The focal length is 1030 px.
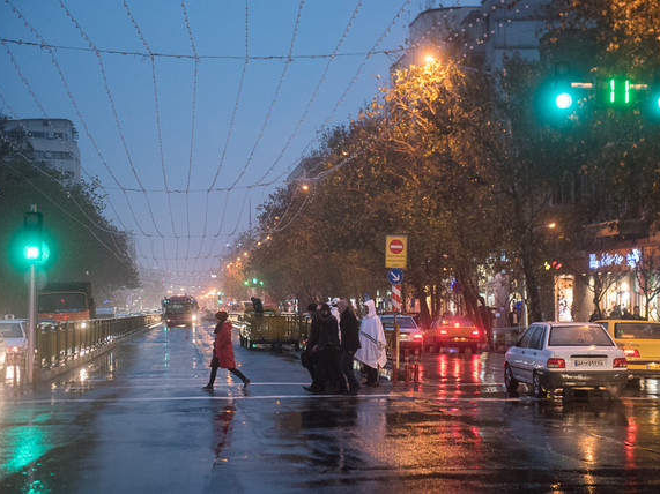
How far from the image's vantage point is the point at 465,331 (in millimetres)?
41055

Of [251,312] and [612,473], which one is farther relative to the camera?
[251,312]

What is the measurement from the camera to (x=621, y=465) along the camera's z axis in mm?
10689

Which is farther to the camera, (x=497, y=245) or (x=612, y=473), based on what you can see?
(x=497, y=245)

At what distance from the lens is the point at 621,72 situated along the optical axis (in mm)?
19008

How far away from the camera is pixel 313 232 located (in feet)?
201

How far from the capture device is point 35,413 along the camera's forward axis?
16.3m

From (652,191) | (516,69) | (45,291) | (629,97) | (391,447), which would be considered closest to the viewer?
(391,447)

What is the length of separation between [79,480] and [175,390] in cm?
1138

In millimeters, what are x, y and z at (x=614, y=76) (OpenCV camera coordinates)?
(4851, -2909, 17559)

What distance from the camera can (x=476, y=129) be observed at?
116 feet

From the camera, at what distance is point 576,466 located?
34.8ft

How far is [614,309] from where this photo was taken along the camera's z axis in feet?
139

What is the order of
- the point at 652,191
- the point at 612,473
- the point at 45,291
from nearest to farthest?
the point at 612,473, the point at 652,191, the point at 45,291

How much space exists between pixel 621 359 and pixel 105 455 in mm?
10721

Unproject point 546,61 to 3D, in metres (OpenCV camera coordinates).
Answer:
(7.71, -6.62, 36.73)

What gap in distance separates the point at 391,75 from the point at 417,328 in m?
9.86

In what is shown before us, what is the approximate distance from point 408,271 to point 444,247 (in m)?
9.00

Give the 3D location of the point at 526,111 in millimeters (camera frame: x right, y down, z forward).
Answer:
(6676, -4614, 34983)

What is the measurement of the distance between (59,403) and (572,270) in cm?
3014

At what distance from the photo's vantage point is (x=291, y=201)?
77148mm

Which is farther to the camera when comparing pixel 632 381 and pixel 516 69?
pixel 516 69

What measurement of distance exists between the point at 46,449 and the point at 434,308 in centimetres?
4649
